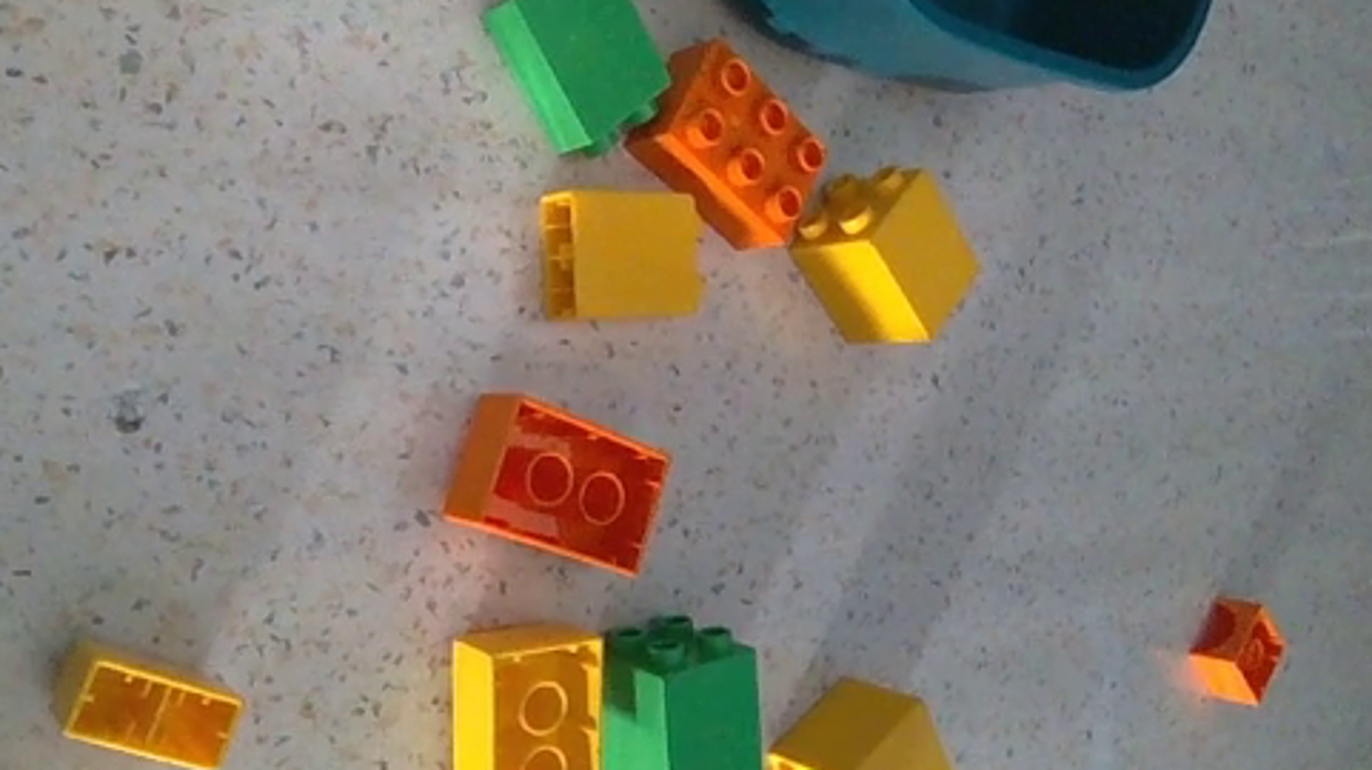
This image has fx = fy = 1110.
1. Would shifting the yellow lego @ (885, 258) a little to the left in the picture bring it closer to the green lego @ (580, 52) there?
Yes.
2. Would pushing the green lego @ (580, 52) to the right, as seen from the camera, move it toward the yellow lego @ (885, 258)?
Yes.
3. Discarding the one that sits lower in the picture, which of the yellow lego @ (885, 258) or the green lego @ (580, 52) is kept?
The green lego.
